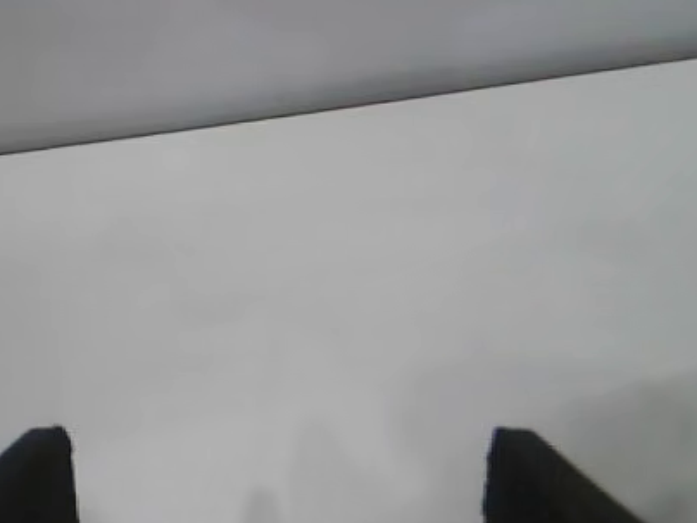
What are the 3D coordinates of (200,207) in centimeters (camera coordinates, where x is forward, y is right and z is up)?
(29.1, -4.9, 1.8)

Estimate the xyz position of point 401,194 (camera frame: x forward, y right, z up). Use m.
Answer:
(0.312, 0.018, 0.023)

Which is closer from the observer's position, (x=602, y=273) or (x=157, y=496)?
(x=157, y=496)

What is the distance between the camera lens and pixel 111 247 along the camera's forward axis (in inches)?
10.92

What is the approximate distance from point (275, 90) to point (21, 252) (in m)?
0.10

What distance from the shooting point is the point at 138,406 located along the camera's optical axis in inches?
10.15

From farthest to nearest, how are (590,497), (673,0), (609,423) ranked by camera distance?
(673,0) → (609,423) → (590,497)

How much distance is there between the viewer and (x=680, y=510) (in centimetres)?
28.6

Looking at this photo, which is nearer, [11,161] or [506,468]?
[506,468]

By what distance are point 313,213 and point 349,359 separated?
5.3cm

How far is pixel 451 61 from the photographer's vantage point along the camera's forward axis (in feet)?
1.10

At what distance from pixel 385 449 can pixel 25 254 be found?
0.13 metres

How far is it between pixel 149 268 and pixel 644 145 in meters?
0.19

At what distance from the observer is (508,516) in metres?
0.11

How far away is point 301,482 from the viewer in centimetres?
26.0

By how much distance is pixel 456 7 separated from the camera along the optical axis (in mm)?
309

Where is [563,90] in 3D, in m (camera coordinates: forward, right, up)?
(0.351, 0.081, 0.065)

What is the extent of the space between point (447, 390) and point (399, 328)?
25 millimetres

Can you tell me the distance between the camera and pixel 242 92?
0.31m

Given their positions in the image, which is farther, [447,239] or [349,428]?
[447,239]

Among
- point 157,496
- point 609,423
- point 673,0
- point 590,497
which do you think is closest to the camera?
point 590,497

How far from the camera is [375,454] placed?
0.883ft

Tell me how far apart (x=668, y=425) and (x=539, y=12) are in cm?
14.9
